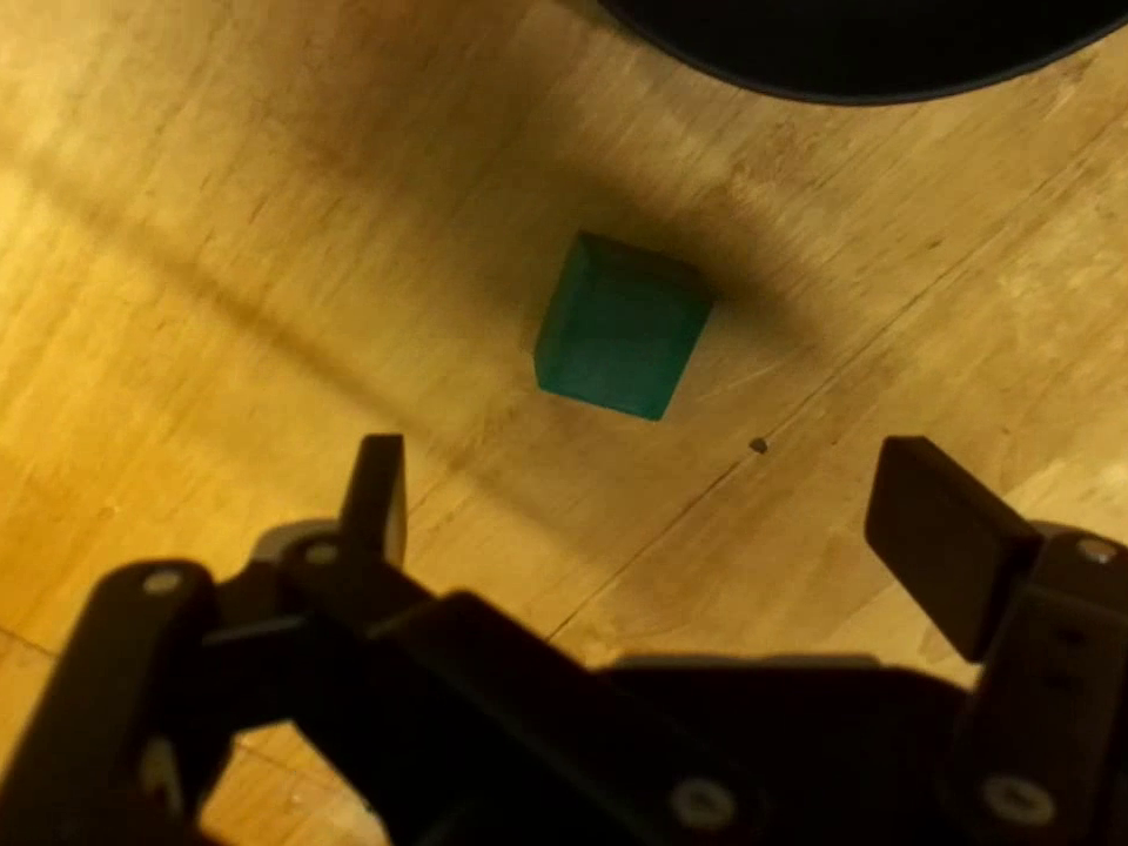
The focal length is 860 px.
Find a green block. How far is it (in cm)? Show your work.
Position in the image: (628, 335)
Opposite edges: (596, 406), (650, 252)
Apparent span = sqrt((650 - 596)**2 + (406 - 252)**2) = 163 px
Actual span ~ 4.3 cm
Depth = focal length * actual span / apparent span = 860 * 4.3 / 163 = 22.7 cm
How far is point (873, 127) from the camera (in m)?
0.22
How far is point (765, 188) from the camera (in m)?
0.23
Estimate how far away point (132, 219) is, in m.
0.23
